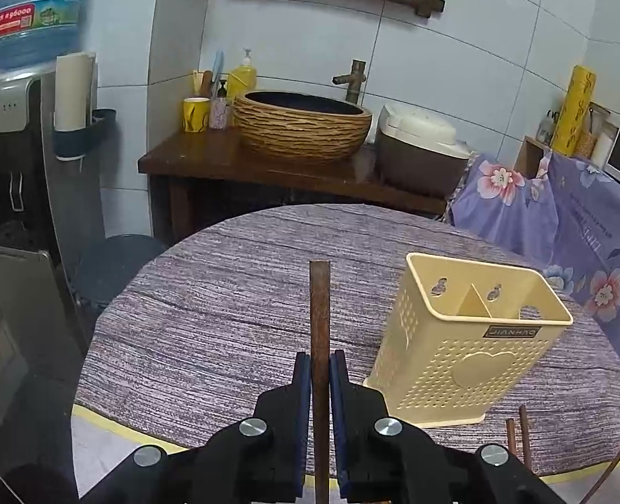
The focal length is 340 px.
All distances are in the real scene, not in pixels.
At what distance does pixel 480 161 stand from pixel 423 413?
79.6cm

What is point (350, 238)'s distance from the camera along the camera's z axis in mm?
565

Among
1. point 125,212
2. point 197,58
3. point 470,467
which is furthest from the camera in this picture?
point 197,58

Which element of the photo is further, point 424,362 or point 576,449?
point 576,449

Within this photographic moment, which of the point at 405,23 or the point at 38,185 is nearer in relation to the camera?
the point at 38,185

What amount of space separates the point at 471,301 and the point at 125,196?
937 millimetres

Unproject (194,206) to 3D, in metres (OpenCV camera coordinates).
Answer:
(-0.316, -0.127, 0.900)

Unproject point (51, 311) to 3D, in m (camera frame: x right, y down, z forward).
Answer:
(-0.717, 0.151, 0.735)

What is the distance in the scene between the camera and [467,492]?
0.057m

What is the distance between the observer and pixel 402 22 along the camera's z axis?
0.960m

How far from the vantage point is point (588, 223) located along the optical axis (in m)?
0.788

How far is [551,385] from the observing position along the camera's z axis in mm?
343

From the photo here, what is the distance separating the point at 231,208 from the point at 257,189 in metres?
0.109

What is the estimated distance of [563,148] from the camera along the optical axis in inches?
37.35

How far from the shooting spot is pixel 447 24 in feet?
3.113

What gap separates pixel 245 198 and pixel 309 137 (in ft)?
1.362

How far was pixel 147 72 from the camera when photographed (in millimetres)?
701

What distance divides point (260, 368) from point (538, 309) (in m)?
0.273

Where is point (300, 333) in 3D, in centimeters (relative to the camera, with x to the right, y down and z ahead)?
(-1.0, 9.0, 37.3)

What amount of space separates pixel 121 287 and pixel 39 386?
589 mm

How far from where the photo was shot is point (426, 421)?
287 millimetres

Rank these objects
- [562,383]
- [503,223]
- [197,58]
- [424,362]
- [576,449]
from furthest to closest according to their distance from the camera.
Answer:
[197,58], [503,223], [562,383], [576,449], [424,362]
